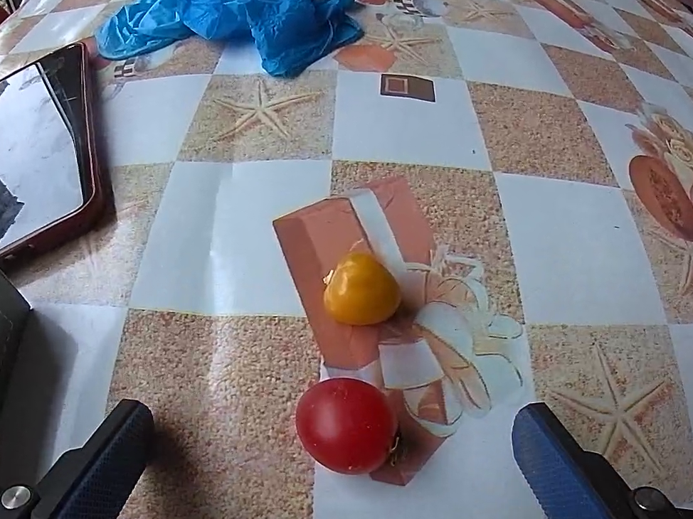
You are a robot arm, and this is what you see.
### Given the small yellow fruit @ [362, 292] and the red tomato @ [346, 424], return the one farther from the camera.
My answer is the small yellow fruit.

### Does a 1 centimeter opening suffice to grasp the red tomato @ [346, 424] across its width?
no

### the small yellow fruit @ [362, 292] how wide
(in cm)
About 2 centimeters across.

